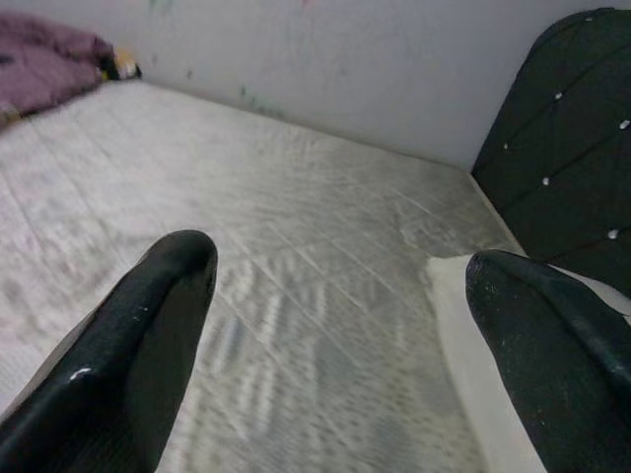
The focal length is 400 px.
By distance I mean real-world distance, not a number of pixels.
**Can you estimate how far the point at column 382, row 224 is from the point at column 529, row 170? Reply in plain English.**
About 45.1 cm apart.

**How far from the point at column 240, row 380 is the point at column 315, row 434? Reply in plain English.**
It's about 11.2 cm.

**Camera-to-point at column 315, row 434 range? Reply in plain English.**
Depth: 46.5 cm.

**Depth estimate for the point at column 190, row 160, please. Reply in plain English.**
Maybe 95.2 cm.

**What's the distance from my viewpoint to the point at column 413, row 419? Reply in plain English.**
I'd say 52.0 cm.

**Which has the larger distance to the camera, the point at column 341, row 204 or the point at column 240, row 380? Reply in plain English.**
The point at column 341, row 204 is the farther one.

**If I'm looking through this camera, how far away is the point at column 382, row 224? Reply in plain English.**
It's 93.6 cm away.

